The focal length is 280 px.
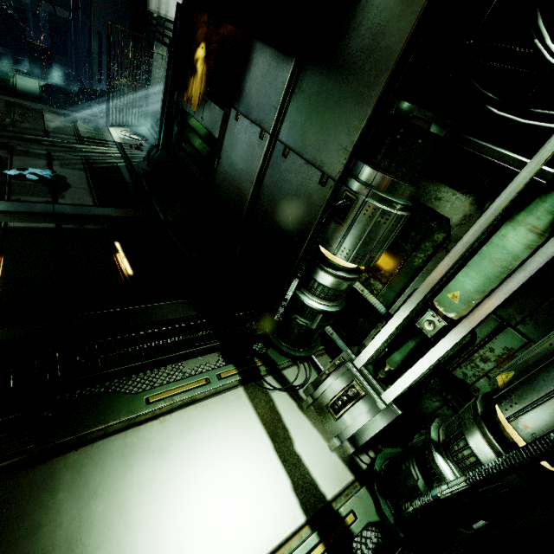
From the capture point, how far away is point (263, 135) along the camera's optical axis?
491 cm

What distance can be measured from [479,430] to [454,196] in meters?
2.03

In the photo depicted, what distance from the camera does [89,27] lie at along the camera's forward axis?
11945 millimetres

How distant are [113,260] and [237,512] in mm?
3826

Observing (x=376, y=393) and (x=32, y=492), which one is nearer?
(x=32, y=492)

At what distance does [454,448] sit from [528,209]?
188cm

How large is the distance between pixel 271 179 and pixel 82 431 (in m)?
4.20

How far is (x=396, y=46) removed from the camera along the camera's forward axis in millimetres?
2996

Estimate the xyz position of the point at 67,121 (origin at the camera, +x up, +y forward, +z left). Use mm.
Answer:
(5018, 8945, 6751)

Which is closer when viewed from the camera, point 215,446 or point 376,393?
point 215,446

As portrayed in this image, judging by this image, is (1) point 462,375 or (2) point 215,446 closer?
(2) point 215,446

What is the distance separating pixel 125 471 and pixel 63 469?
1.41ft

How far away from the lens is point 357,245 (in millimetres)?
2717

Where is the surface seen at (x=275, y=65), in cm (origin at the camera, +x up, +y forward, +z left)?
(345, 452, 2)

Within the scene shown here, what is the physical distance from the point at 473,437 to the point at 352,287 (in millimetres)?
1922

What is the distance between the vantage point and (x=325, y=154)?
3.86 m

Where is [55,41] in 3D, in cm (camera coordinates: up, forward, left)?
(1126, 1327, 1059)

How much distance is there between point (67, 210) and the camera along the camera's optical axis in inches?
217

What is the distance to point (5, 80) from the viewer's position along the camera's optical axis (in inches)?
387

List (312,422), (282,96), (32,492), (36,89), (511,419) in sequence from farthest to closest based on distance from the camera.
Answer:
(36,89) > (282,96) > (312,422) > (32,492) > (511,419)

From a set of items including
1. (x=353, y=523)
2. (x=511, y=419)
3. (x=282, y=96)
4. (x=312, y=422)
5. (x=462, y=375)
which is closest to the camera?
(x=511, y=419)

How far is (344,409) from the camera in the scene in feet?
9.59

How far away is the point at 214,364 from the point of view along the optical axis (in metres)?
3.35
